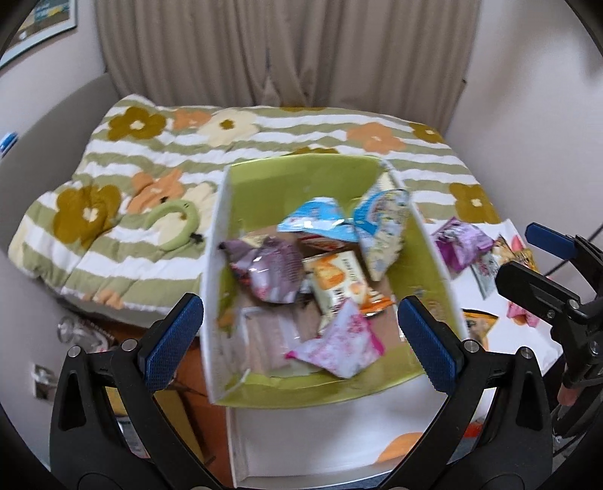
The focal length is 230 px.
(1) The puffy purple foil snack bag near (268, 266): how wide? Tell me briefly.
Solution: Something like 3.3 inches.
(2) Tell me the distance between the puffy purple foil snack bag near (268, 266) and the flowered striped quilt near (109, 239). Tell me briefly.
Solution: ~25.8 inches
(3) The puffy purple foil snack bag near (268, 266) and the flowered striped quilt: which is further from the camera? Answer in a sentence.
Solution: The flowered striped quilt is further away.
